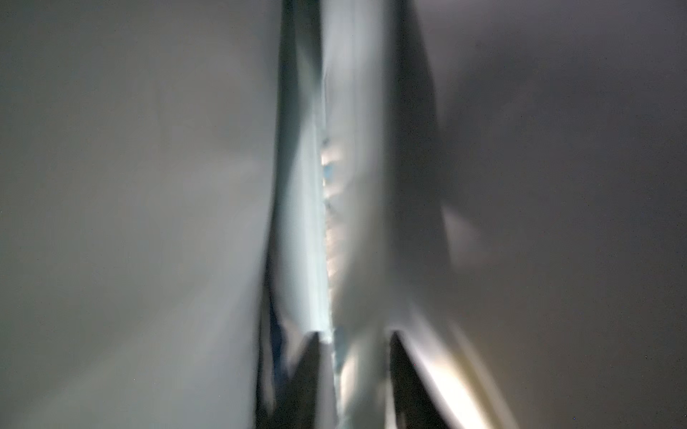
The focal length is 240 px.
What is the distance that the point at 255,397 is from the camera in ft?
0.852

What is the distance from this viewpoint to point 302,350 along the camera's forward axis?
3.41 inches

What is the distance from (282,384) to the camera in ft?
0.238

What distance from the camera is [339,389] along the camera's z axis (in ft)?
0.273

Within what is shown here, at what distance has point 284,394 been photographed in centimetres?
6.8

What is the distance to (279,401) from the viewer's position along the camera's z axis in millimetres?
66

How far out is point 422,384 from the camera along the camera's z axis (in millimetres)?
69
